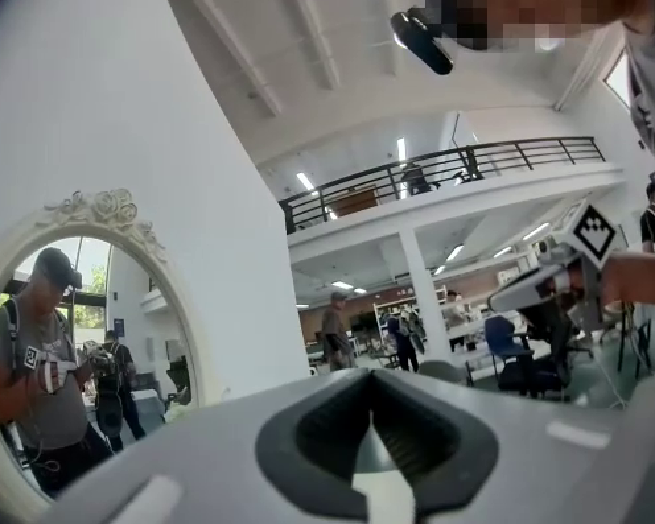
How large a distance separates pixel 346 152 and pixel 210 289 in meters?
4.213

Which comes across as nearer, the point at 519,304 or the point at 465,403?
the point at 465,403

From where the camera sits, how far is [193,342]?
1.744 ft

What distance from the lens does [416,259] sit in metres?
2.533

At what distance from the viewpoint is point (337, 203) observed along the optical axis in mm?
3223

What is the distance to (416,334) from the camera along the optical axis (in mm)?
3072

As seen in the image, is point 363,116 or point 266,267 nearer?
point 266,267

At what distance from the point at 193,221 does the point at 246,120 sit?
392.2cm

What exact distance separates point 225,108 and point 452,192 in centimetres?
419.5

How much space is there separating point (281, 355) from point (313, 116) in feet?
13.184

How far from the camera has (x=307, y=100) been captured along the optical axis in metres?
3.216

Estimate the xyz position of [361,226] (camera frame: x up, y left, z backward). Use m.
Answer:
(0.524, -0.481, -2.860)

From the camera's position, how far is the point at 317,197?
135.38 inches

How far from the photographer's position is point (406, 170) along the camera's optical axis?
3034 mm

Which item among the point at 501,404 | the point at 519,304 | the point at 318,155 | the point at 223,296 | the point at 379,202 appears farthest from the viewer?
the point at 318,155

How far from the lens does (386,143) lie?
3.859 metres

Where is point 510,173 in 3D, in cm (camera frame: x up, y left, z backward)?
(149.5, -282.9, -225.8)

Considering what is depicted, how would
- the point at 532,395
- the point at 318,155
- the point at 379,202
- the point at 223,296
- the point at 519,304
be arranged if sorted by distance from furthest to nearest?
the point at 318,155 → the point at 379,202 → the point at 532,395 → the point at 223,296 → the point at 519,304

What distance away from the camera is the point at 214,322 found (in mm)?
634

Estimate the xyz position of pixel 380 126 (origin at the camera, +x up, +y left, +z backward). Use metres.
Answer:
(2.759, -0.978, -3.519)

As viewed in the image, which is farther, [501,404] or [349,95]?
[349,95]

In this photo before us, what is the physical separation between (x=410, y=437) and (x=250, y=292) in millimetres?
889

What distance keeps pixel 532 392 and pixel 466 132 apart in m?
4.541
